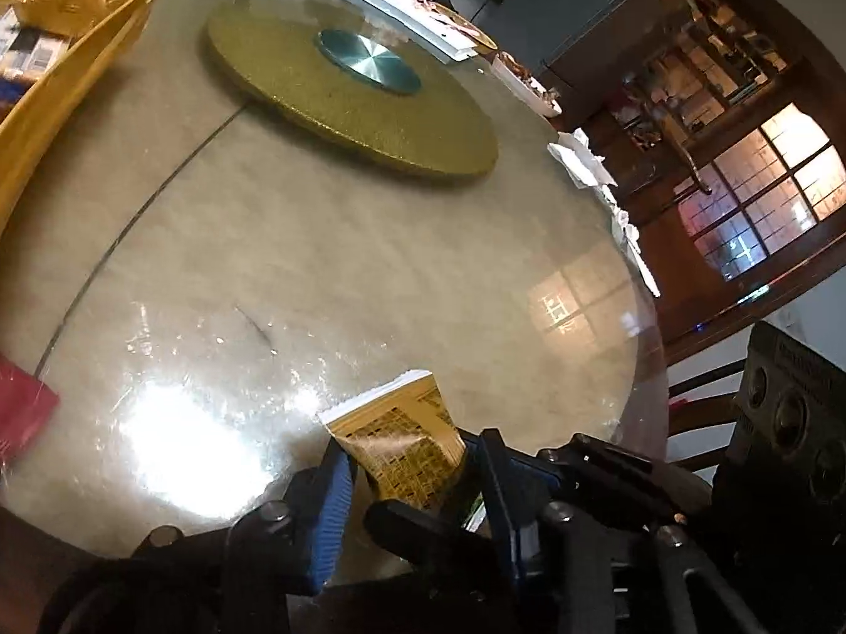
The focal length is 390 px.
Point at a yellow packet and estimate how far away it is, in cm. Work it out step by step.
Location: (406, 446)
Endpoints: (373, 389), (428, 507)
Apparent size = sqrt((428 - 373)**2 + (507 - 389)**2) = 130 px
Actual size ~ 4.1 cm
Depth = focal length * actual size / apparent size = 390 * 4.1 / 130 = 12.3 cm
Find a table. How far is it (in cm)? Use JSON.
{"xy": [359, 265], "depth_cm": 20.5}
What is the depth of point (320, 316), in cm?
17.9
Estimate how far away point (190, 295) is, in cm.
14.6
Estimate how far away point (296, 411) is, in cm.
15.1
